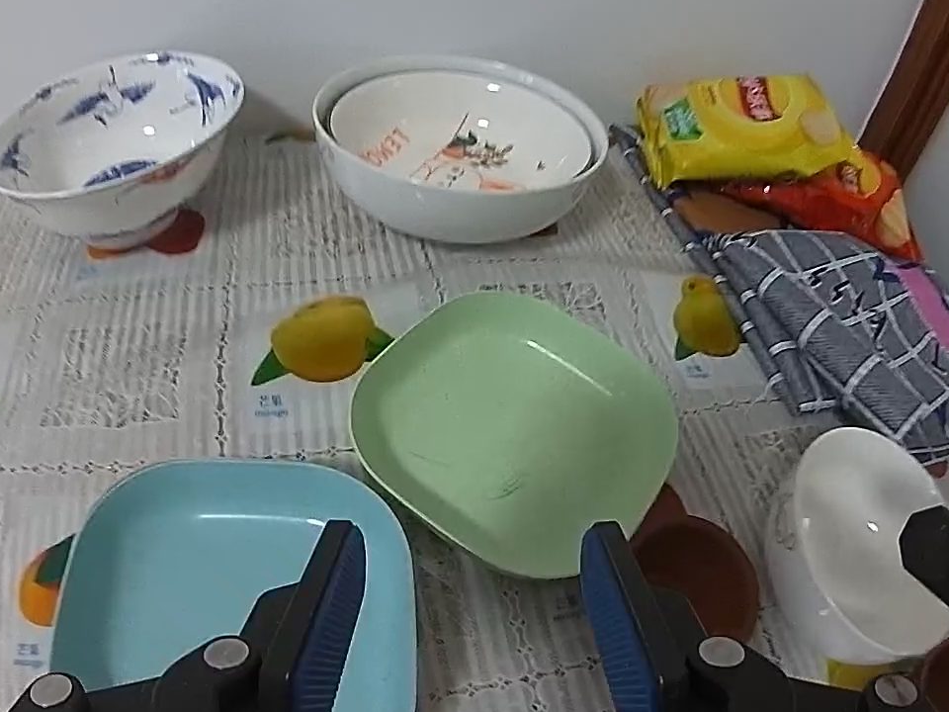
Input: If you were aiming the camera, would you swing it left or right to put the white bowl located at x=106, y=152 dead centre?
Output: left
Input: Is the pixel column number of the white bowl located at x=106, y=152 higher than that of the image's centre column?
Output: no
